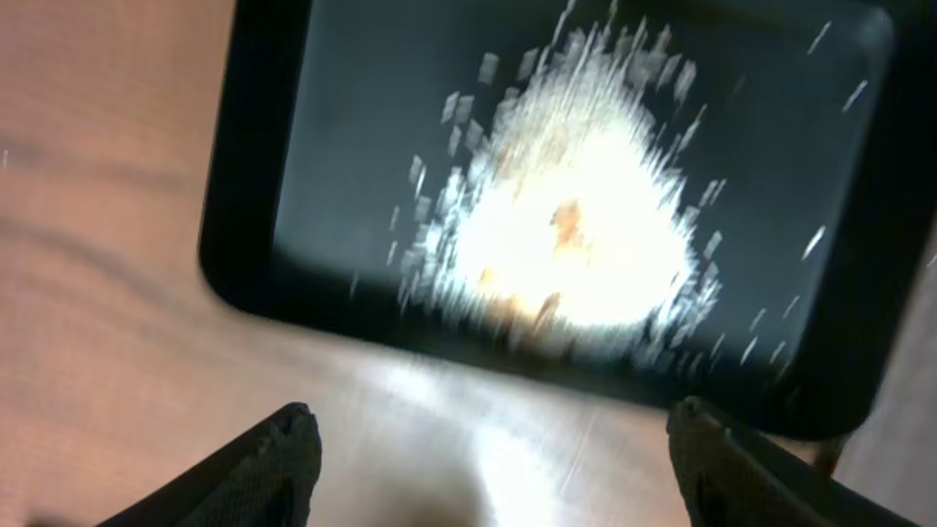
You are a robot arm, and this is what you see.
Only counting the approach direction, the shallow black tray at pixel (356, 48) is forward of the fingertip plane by 16.6 cm.
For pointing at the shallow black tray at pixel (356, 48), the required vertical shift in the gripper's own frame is up.
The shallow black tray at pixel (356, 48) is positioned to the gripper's left.
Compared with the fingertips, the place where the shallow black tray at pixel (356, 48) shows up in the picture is higher.
